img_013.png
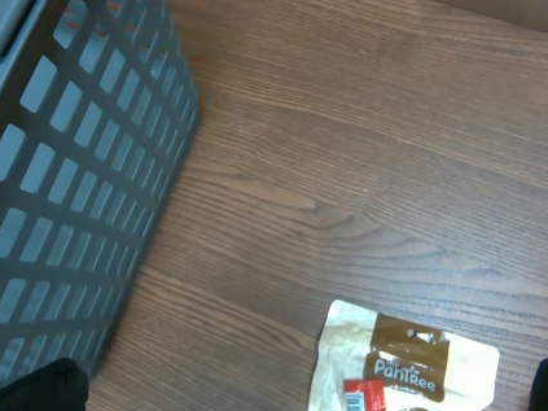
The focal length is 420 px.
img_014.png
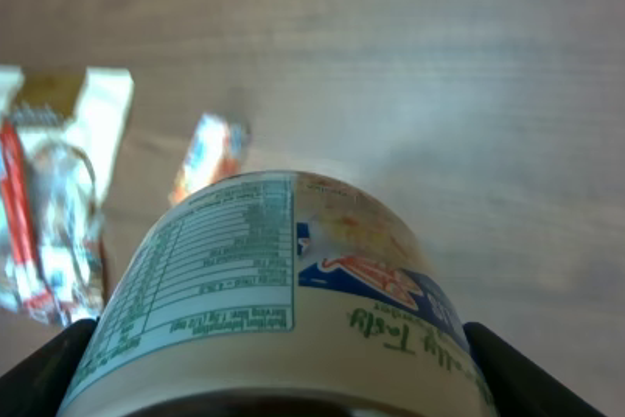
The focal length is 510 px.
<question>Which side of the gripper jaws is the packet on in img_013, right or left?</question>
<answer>Right</answer>
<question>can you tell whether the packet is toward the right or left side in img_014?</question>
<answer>Left</answer>
